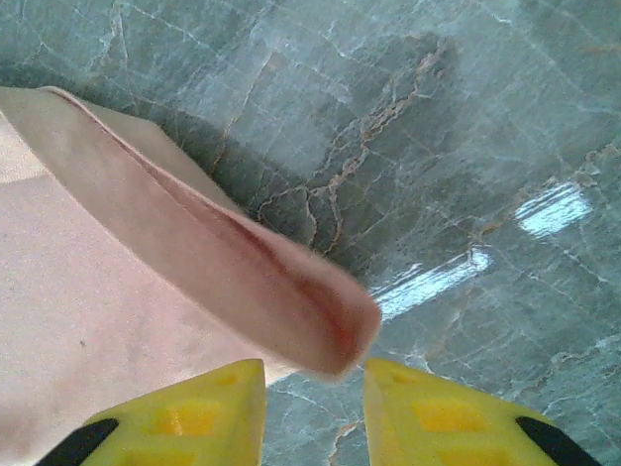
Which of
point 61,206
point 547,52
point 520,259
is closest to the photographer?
point 547,52

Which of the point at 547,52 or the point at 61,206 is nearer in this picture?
the point at 547,52

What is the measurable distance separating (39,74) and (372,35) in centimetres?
11.2

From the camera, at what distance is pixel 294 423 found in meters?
0.162

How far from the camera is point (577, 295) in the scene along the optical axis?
11.9 cm

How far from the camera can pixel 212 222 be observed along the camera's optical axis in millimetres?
122

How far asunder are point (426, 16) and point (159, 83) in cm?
8.2

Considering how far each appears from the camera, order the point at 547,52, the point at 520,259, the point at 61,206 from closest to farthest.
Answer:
the point at 547,52
the point at 520,259
the point at 61,206

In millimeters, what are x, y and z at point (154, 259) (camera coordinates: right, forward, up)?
(-42, 104, -7)

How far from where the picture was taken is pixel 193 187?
11.6cm

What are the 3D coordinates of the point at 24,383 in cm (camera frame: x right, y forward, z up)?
(-13.1, 17.6, -6.9)

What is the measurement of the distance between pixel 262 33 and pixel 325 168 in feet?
0.141

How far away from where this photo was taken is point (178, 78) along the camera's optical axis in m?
0.121

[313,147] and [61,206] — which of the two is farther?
[61,206]

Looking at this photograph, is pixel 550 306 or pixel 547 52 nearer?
pixel 547 52

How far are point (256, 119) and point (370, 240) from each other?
2.09 inches

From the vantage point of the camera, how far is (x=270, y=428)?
0.544 feet

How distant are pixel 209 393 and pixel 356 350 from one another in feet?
0.208

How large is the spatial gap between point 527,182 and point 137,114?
12.4 cm

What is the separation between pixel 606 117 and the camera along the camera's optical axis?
101 millimetres

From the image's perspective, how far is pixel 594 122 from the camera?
0.102 metres

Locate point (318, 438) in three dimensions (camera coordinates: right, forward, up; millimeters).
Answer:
(3, 162, -86)

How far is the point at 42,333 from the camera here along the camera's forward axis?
0.538ft
